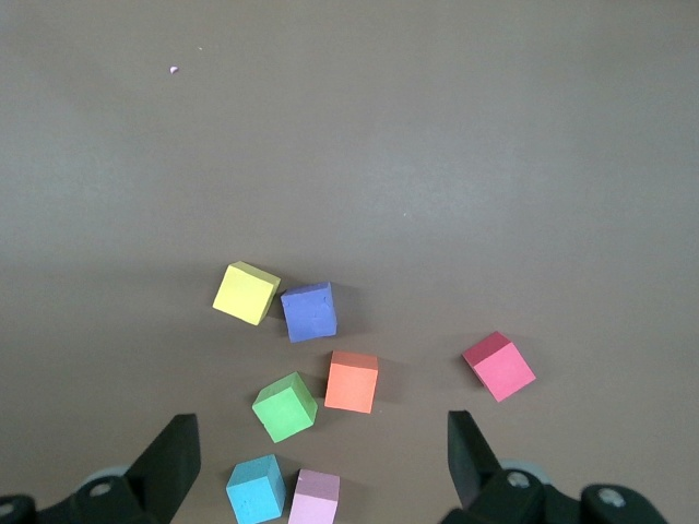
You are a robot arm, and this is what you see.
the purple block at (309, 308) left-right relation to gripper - left
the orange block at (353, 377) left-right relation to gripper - right
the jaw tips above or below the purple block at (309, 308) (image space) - below
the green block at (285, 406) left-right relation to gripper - left
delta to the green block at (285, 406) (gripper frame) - left: 7.2cm / down: 17.0cm / forward: 36.8cm
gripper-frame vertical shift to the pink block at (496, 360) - down: 10.7cm
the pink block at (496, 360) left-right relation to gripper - right
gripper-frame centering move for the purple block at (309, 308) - left: 3.9cm / down: 4.0cm
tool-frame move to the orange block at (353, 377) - right: 1.6cm / down: 13.0cm / forward: 36.7cm
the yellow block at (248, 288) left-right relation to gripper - left
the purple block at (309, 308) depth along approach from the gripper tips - 37.0cm
